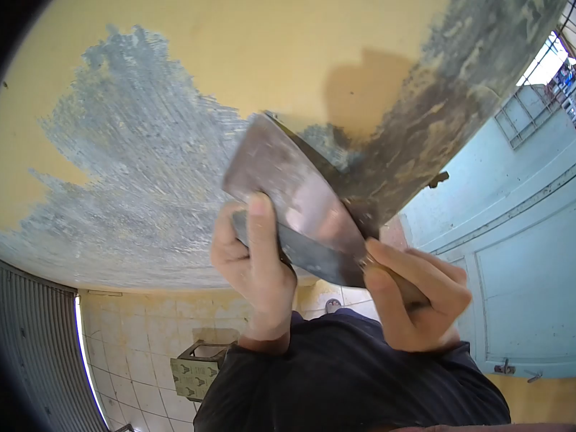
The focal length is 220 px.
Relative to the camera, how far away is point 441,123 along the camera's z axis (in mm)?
138

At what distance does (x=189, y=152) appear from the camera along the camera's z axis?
0.493 ft

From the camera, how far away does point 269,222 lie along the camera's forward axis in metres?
0.162

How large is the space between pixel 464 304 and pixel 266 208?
170 millimetres

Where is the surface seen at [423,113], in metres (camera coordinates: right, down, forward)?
(0.098, -0.077, 0.129)

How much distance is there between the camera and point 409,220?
171.8 centimetres

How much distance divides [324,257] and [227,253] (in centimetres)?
8.1

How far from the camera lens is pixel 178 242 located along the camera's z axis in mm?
337

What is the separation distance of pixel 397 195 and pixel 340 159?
130 mm

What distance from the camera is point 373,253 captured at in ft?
0.484

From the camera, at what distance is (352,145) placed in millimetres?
165

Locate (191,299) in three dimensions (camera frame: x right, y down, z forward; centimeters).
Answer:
(-69.5, 58.2, 138.7)

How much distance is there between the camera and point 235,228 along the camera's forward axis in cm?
18.0

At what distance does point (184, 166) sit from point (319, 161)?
11.3cm

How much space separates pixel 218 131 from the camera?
0.137 metres

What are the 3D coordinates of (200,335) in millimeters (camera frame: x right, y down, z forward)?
(-644, 836, 1322)
